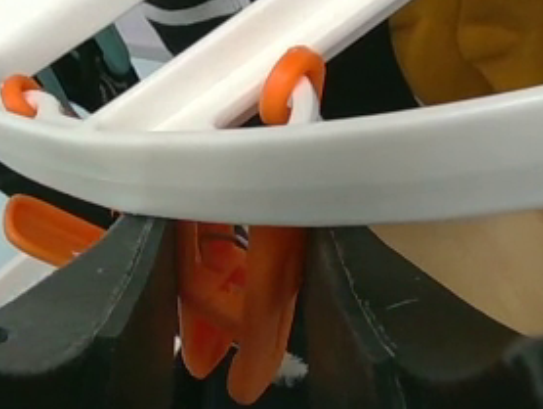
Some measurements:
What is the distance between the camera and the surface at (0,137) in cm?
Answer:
Estimated at 12.4 cm.
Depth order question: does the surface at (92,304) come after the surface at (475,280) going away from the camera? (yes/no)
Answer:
no
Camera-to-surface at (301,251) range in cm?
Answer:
It's 12.7 cm away.
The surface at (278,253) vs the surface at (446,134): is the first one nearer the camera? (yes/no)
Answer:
no
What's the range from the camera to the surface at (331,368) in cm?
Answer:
I'd say 9.9 cm.
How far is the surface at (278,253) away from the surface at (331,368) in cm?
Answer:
~3.0 cm
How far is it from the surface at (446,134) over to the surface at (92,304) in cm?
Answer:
Around 4.6 cm, point to point.
